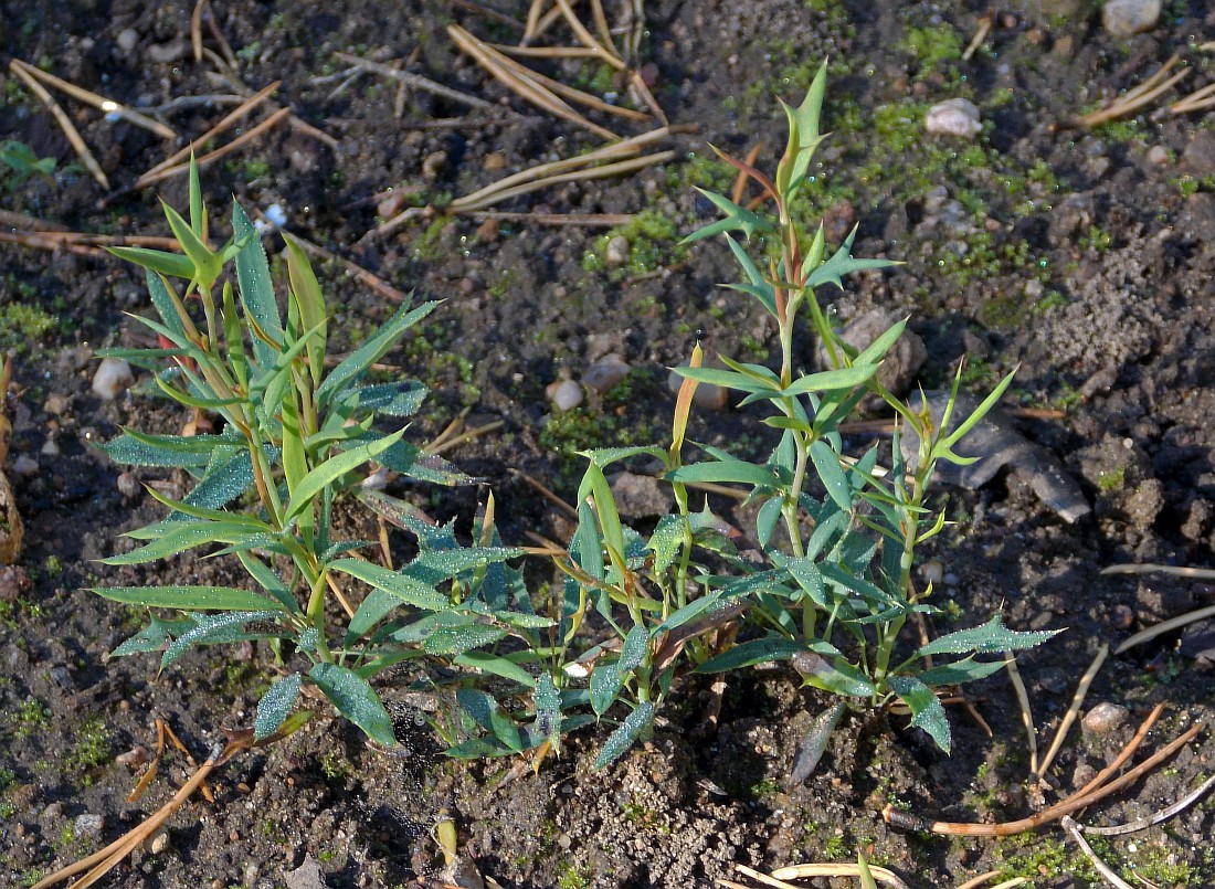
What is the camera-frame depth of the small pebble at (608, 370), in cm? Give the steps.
Edges: (590, 388), (621, 357)
Actual size across the view: about 10.5 cm
Size in the image = sqrt((621 - 590)^2 + (388 - 357)^2) = 44 px
Focal length: about 1140 px
Distance = focal length * actual size / size in the image = 1140 * 10.5 / 44 = 272.0 cm
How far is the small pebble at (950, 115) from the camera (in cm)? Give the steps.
Edges: (924, 118), (980, 118)
Actual size across the view: about 15.6 cm
Size in the image = 980 - 924 = 56 px
Distance = focal length * actual size / size in the image = 1140 * 15.6 / 56 = 317.6 cm
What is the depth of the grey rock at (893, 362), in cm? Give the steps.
Edges: (818, 340), (915, 375)
Actual size across the view: about 24.6 cm
Size in the image = sqrt((915 - 818)^2 + (375 - 340)^2) = 103 px
Distance = focal length * actual size / size in the image = 1140 * 24.6 / 103 = 272.3 cm
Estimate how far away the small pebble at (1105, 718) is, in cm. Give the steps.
Edges: (1081, 727), (1127, 709)
Actual size across the view: about 9.6 cm
Size in the image = sqrt((1127 - 1081)^2 + (727 - 709)^2) = 49 px
Distance = focal length * actual size / size in the image = 1140 * 9.6 / 49 = 223.3 cm
